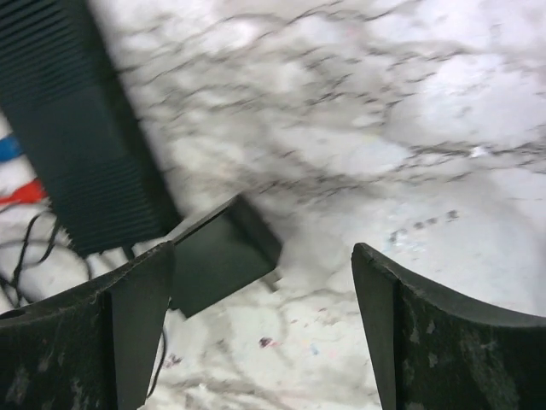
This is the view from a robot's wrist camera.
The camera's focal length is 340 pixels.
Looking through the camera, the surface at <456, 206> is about 19.0 cm away.
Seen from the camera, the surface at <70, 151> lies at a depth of 18.5 cm.
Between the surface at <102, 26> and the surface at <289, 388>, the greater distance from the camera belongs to the surface at <289, 388>.
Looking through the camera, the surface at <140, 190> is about 18.7 cm away.
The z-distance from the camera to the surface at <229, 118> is 19.2 cm.
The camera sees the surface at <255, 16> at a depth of 17.1 cm.
